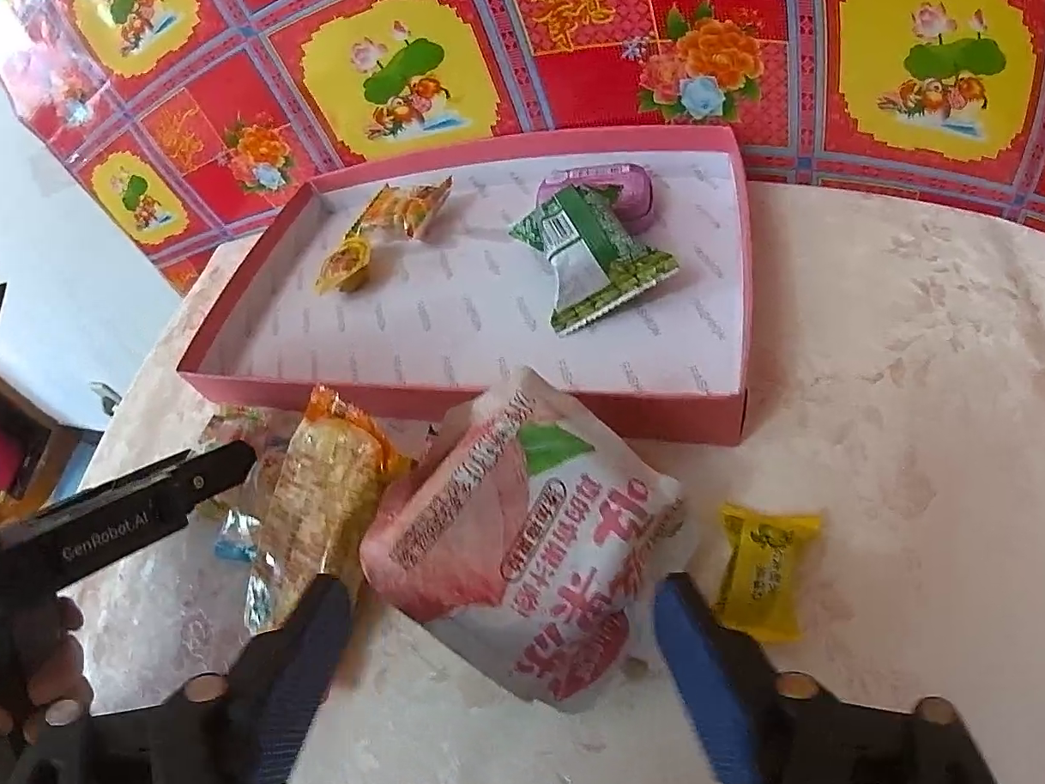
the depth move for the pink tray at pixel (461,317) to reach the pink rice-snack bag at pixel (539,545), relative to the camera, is closer
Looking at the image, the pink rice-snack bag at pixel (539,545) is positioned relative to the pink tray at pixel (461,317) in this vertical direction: down.
